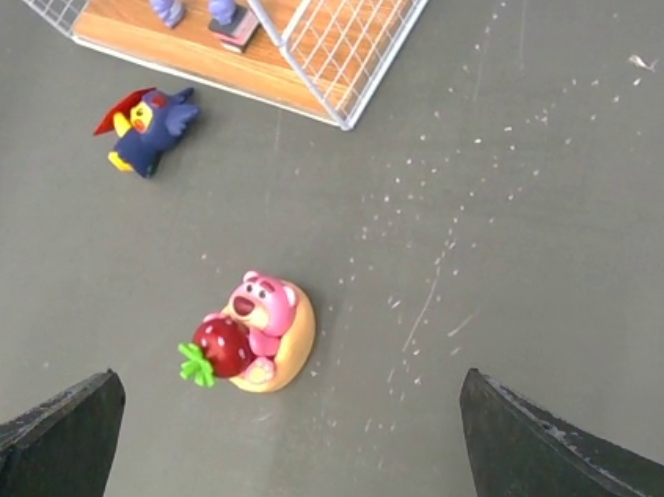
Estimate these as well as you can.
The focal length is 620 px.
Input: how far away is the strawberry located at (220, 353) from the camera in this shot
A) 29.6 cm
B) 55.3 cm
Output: A) 29.6 cm
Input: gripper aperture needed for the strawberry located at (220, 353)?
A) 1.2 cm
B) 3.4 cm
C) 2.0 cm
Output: B) 3.4 cm
